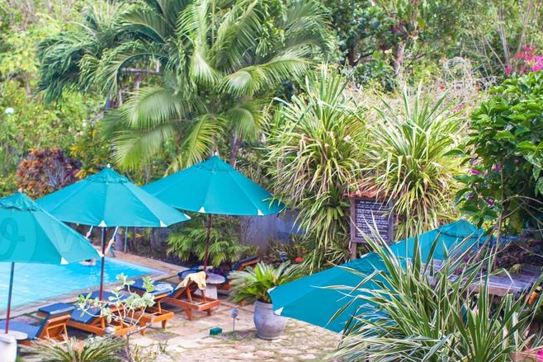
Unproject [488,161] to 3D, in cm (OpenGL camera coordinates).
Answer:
(221, 20, -1044)

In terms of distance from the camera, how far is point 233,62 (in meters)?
19.1

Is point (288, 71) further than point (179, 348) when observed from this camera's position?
Yes

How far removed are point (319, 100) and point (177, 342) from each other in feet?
14.8

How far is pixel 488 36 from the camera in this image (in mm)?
22357

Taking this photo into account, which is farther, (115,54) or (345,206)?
(115,54)

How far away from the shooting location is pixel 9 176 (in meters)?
22.2

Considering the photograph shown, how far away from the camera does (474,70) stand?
2241 centimetres

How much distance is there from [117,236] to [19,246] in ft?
25.7

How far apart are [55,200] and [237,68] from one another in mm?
4997

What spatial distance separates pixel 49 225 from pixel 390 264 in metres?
5.47

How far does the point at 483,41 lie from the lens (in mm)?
22808

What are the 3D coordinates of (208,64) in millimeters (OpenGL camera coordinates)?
(-1136, 2085, -18691)

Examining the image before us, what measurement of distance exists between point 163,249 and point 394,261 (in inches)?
437

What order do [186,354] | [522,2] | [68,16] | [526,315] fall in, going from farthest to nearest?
[68,16] → [522,2] → [186,354] → [526,315]

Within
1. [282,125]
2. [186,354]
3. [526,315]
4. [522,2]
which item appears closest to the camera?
[526,315]

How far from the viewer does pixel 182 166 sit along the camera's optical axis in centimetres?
1869

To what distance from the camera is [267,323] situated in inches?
600

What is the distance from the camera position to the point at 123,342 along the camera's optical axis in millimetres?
12215

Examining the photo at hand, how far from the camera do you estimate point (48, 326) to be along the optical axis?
46.3ft

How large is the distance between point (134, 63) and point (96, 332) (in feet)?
24.2

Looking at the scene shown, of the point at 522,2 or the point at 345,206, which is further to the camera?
the point at 522,2

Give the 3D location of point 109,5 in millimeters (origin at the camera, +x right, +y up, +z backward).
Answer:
(-4004, 4320, -25758)
